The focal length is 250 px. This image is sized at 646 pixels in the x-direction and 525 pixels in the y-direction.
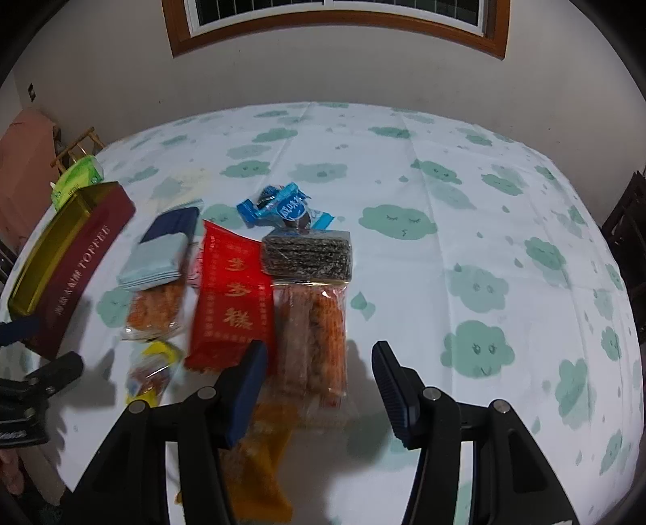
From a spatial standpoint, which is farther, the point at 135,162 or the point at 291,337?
the point at 135,162

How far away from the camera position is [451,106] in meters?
0.793

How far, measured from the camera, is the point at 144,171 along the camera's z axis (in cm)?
31.9

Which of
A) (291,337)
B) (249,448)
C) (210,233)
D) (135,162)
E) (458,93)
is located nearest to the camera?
(249,448)

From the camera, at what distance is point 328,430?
0.417 feet

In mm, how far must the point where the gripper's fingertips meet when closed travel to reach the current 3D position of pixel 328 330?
14

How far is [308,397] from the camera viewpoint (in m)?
0.121

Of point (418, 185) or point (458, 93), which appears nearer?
point (418, 185)

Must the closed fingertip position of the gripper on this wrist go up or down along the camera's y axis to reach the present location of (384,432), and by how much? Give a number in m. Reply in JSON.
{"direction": "down", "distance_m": 0.055}

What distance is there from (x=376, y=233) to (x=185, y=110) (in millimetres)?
1386

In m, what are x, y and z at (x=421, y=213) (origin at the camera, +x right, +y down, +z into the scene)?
(0.100, -0.064, 0.220)

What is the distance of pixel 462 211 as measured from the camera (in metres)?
0.221

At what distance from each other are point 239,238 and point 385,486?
0.636ft

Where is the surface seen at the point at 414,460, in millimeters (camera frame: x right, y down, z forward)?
(57, 108, 111)

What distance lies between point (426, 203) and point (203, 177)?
0.883 feet

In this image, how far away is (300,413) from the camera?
118 millimetres

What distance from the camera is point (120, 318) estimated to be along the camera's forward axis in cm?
17.2

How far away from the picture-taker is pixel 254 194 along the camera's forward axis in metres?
0.244

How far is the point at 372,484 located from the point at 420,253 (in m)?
0.175

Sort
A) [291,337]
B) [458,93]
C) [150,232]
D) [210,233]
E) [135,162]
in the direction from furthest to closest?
[458,93] > [135,162] > [150,232] > [210,233] > [291,337]

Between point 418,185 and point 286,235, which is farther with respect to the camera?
point 418,185

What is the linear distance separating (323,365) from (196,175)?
0.293 meters

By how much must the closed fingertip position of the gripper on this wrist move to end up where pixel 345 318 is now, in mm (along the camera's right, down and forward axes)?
(17, -10, 38)

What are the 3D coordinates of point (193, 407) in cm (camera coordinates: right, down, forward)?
(-3.9, 4.0, 6.4)

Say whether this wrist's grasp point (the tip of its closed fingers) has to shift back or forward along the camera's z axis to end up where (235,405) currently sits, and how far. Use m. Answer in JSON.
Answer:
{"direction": "back", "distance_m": 0.061}

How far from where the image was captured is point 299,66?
2.553 ft

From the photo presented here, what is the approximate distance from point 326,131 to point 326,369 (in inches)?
13.21
